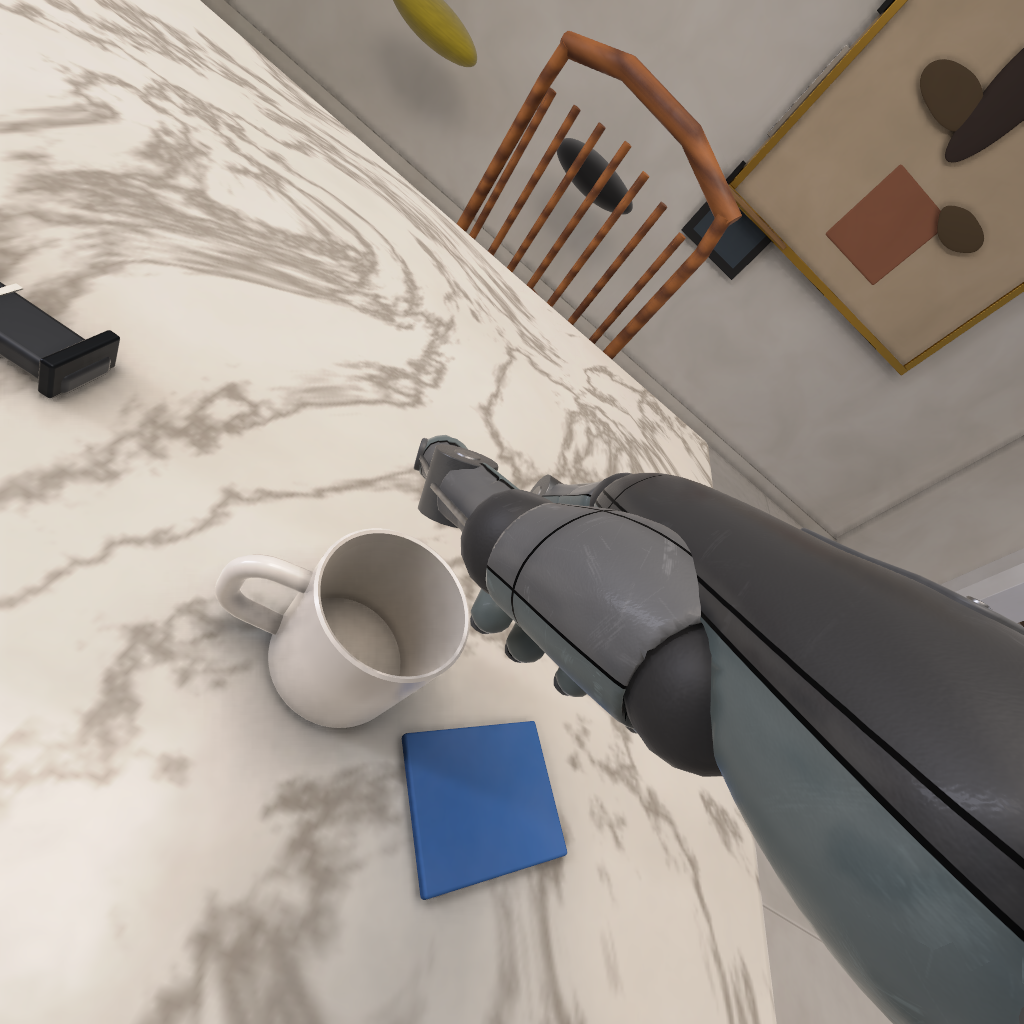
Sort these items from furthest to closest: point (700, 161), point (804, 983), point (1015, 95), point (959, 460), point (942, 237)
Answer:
point (959, 460) → point (942, 237) → point (1015, 95) → point (804, 983) → point (700, 161)

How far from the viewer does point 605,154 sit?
2.50m

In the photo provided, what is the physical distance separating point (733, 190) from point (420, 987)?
289.5 centimetres

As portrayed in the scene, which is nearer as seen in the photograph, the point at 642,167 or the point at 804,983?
the point at 804,983

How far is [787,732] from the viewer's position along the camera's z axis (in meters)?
0.06

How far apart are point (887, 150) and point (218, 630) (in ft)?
9.97

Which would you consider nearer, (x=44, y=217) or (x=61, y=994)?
(x=61, y=994)

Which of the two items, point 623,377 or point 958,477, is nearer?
point 623,377

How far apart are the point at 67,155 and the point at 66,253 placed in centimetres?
12.0

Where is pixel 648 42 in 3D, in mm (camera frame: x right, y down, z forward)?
(574, -1973, 2236)

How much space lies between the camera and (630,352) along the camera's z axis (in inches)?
119.76

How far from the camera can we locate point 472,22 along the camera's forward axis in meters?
2.32

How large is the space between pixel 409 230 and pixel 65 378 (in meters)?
0.51

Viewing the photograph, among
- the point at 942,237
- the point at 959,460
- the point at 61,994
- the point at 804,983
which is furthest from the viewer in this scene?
the point at 959,460

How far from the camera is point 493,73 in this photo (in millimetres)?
2414

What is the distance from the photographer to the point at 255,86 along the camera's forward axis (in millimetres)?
664

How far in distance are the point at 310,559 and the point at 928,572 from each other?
3410mm

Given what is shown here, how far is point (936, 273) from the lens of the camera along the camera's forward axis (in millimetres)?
2444

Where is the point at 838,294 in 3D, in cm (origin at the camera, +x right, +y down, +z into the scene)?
(158.4, -105.5, 258.1)

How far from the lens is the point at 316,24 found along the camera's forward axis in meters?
2.45

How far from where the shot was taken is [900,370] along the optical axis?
2.71m

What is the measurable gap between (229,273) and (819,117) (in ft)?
8.98

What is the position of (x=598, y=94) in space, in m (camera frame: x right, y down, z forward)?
(0.386, -1.865, 2.376)
